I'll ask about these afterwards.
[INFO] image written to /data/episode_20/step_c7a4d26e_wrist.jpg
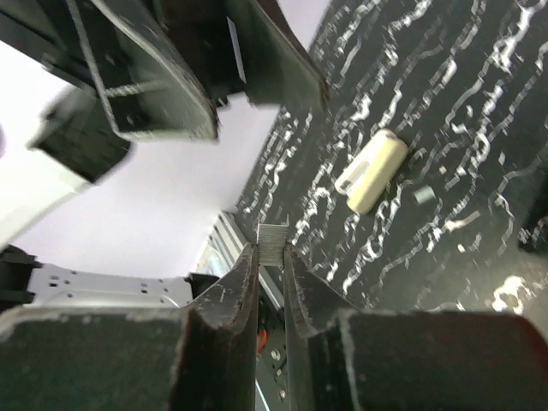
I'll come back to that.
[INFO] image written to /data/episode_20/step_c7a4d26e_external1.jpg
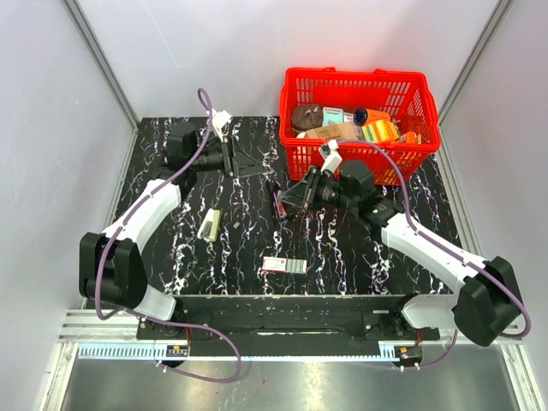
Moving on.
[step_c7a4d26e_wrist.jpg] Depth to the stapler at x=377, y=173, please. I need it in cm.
41.3 centimetres
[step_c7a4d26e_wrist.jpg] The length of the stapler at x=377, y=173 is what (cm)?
10.2 centimetres
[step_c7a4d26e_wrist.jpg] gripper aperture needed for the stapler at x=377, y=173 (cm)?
5.4 centimetres
